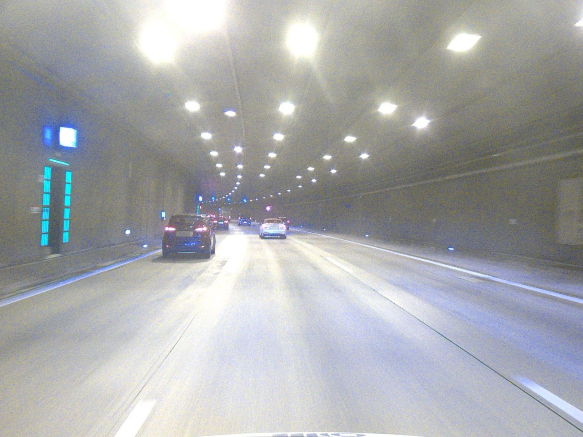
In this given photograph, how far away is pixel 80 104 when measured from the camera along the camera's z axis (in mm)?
18304

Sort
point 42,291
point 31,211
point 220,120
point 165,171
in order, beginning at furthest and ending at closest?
point 165,171, point 220,120, point 31,211, point 42,291

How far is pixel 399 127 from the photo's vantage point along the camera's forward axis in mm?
23014

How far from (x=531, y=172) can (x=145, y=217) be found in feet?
63.3

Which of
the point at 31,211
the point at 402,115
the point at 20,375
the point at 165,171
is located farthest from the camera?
the point at 165,171

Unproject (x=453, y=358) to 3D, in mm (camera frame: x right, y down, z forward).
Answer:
(1780, 1467, 6507)

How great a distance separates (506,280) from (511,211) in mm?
9479

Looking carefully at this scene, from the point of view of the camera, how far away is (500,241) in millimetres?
24716

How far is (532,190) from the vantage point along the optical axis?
21974 mm

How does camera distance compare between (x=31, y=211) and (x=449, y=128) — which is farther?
(x=449, y=128)

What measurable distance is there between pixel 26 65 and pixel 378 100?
9674 millimetres

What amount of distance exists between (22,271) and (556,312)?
11.7m

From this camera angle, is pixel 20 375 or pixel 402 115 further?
pixel 402 115

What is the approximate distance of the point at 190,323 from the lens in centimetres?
850

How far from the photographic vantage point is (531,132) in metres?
21.8

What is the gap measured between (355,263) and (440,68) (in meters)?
7.97

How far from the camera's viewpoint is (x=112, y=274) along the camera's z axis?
15504mm

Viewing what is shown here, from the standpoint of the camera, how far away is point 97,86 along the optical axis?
1775 cm

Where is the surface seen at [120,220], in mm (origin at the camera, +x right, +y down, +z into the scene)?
(-7412, 64, 25448)

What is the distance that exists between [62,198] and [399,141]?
15.2 m

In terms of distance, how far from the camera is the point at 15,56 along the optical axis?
13.7m

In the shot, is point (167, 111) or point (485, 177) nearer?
point (167, 111)

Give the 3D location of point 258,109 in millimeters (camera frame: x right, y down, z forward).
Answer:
(-1155, -3660, 20577)
